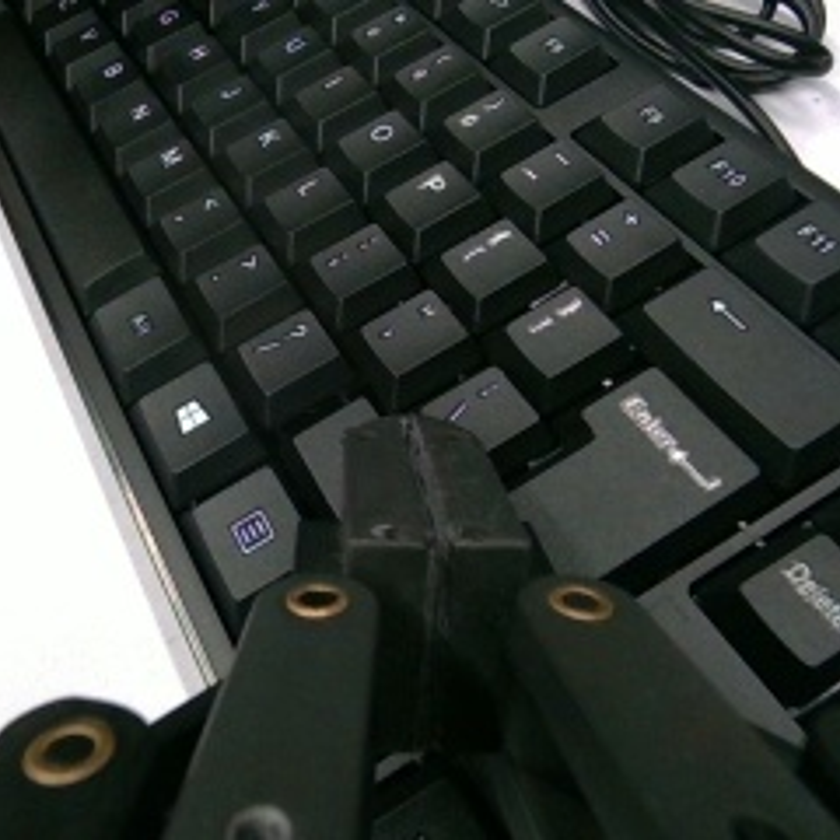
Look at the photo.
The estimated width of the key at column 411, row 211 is 1.7 cm.
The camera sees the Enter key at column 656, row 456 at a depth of 10.7 cm.
